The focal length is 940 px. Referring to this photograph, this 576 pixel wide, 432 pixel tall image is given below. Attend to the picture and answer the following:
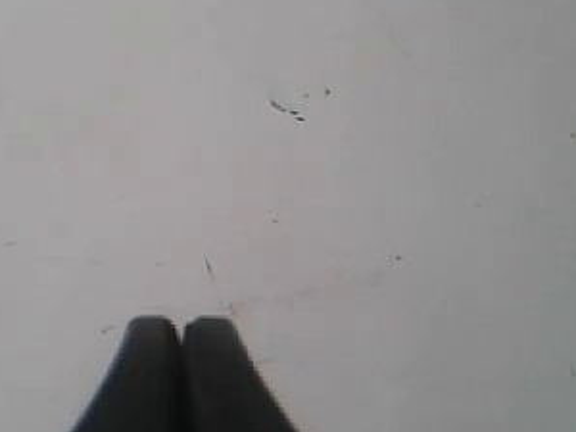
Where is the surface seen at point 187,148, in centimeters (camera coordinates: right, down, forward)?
(-3.3, -2.2, 31.3)

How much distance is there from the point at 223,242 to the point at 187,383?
0.625 feet

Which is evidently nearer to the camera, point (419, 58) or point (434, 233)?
point (434, 233)

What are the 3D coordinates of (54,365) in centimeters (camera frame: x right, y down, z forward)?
(-6.4, 4.1, 26.0)

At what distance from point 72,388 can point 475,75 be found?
0.573ft

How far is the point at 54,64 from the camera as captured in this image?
1.119 ft

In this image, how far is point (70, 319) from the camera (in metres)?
0.269

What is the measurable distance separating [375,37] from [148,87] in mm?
85

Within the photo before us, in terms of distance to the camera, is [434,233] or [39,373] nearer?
[39,373]

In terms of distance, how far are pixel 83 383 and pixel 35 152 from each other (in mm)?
91

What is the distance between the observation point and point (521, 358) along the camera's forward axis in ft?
0.866

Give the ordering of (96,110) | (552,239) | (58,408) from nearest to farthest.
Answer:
1. (58,408)
2. (552,239)
3. (96,110)

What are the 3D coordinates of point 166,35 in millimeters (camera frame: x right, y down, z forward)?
(-46, -68, 351)

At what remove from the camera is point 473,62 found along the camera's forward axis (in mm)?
340

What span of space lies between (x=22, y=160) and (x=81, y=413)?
0.097 meters

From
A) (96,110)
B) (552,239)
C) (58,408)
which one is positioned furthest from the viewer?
(96,110)

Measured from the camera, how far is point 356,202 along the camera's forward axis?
29.8 centimetres

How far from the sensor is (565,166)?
0.309 m

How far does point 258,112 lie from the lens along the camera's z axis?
0.324 metres

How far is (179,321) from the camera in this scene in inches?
10.59

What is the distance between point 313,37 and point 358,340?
0.130 meters

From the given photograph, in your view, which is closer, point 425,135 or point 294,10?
point 425,135

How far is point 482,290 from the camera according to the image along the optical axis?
10.94 inches
